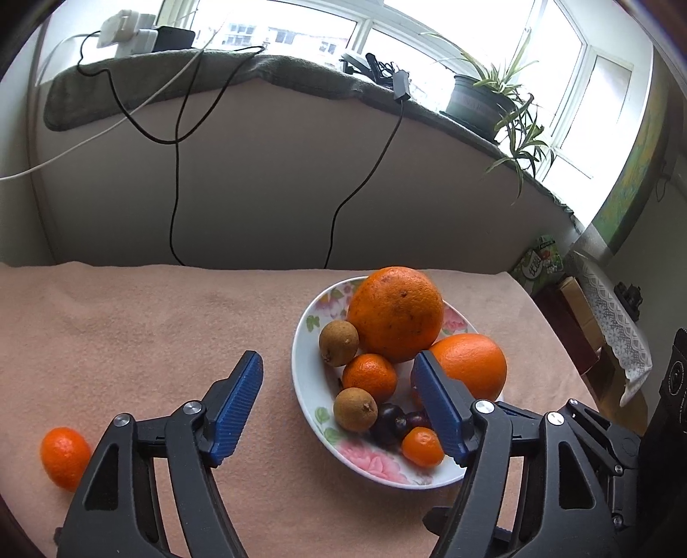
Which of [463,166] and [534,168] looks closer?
[534,168]

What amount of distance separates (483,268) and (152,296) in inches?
29.04

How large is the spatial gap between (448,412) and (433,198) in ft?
1.38

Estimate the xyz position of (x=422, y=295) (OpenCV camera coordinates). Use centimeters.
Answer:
(5.7, 0.7, 17.2)

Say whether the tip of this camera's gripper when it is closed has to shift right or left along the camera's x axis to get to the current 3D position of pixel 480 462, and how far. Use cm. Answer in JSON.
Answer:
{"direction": "right", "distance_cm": 3.5}

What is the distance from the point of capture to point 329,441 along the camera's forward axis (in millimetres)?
122

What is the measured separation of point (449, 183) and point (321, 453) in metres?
0.44

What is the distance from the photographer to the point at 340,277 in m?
0.27

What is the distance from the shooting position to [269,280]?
0.23 metres

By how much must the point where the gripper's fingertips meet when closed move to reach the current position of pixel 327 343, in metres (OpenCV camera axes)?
(-0.006, 0.001, 0.030)

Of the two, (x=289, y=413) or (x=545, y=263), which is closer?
(x=289, y=413)

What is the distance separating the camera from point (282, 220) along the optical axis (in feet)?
1.18

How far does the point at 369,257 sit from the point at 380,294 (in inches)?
12.12

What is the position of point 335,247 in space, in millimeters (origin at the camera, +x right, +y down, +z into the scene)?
(-4, -61, 428)

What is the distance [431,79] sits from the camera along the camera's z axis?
0.88m

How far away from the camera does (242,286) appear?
0.719 ft

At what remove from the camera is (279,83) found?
0.23 m

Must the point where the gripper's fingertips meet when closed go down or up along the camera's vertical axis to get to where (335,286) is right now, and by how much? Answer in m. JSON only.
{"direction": "up", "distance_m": 0.033}

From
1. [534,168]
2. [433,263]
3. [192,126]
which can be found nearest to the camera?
[192,126]

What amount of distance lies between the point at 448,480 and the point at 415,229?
418 mm

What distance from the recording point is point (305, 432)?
0.493 ft

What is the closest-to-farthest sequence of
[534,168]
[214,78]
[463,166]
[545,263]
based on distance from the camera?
[214,78] → [534,168] → [463,166] → [545,263]

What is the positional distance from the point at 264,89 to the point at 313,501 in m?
0.37

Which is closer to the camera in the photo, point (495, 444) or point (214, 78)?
point (495, 444)

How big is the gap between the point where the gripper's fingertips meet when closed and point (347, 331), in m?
0.03

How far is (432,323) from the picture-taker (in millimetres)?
176

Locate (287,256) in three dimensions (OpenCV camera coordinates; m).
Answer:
(-0.079, -0.046, 0.407)
